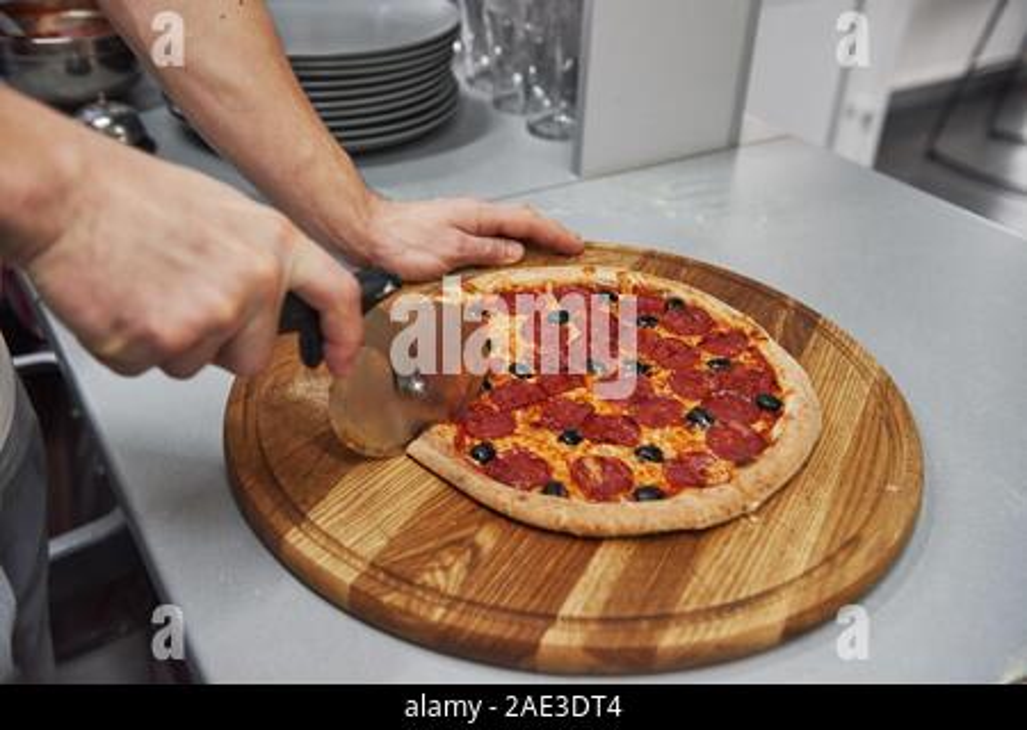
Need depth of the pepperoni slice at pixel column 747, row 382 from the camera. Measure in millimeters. The pepperoni slice at pixel column 747, row 382 is at a depth of 1076 millimetres.
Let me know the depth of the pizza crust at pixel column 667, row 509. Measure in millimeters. The camera sees the pizza crust at pixel column 667, row 509 at a depth of 936 millimetres.
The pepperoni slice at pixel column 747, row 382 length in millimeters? From one end to the other, the pepperoni slice at pixel column 747, row 382 is roughly 44 millimetres.
